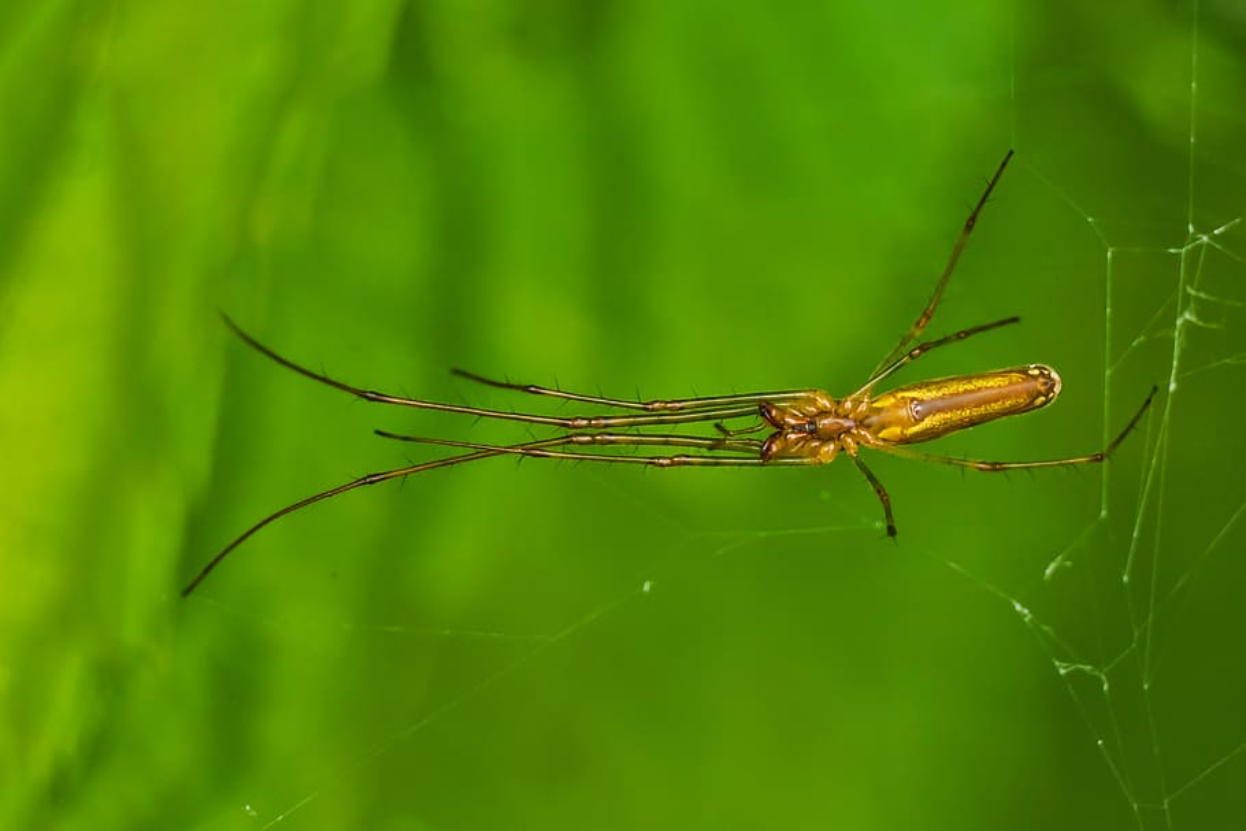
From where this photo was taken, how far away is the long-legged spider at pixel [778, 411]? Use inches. 2.2 in
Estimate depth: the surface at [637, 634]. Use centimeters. 5.8 cm
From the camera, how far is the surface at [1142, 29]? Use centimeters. 5.8 cm
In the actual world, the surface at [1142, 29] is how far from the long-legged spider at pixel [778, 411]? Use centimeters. 1.9 cm
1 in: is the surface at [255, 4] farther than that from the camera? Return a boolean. true
